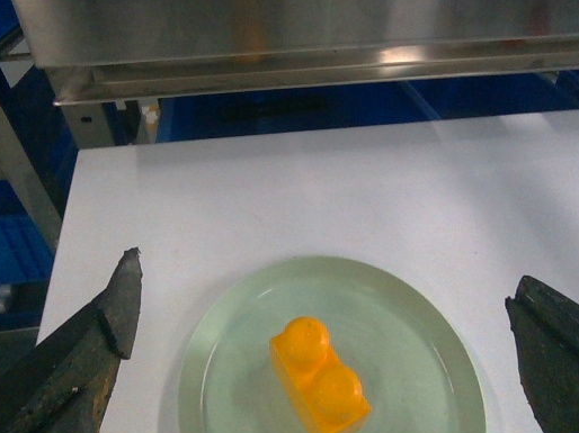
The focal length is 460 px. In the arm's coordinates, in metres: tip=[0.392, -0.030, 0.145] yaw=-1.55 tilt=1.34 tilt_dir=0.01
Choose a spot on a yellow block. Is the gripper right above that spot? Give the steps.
Yellow block: pixel (319, 381)
Where the gripper would land: below the image
Offset right in the image ≈ 0.011 m
Offset up in the image ≈ 0.047 m
Image right, in the arm's axes = (cos(yaw), sin(yaw)) = (cos(-1.55), sin(-1.55)) = (0.021, -1.000)
Image up, in the arm's axes = (-sin(yaw), cos(yaw)) = (1.000, 0.021)
Move = offset right · image right + offset up · image up = 0.011 · (0.021, -1.000) + 0.047 · (1.000, 0.021) = (0.047, -0.010) m
Goal = tip + move = (0.392, -0.030) + (0.047, -0.010) = (0.439, -0.040) m
Length of the move = √(0.047² + (-0.010)²) = 0.048 m
Lined up (within 0.02 m)? 0.048 ≥ 0.02, so no
